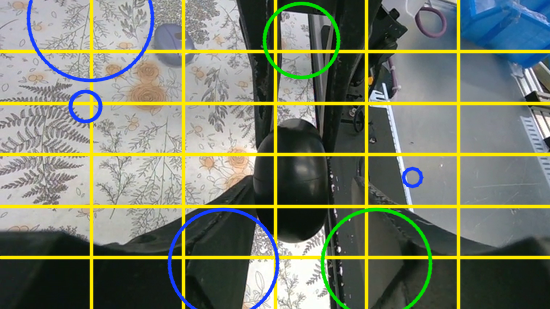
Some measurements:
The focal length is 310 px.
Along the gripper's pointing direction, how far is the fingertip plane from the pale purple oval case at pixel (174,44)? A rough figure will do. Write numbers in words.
twenty-nine centimetres
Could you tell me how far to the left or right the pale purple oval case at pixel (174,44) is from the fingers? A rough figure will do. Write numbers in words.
eighteen centimetres to the left
